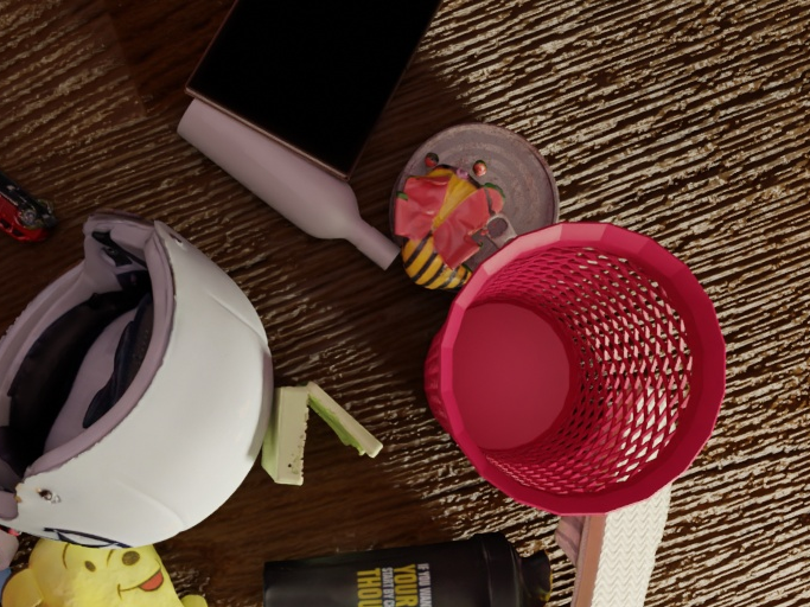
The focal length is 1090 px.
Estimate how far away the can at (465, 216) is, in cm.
87.5
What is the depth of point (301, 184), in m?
0.833
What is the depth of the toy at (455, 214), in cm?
82.9
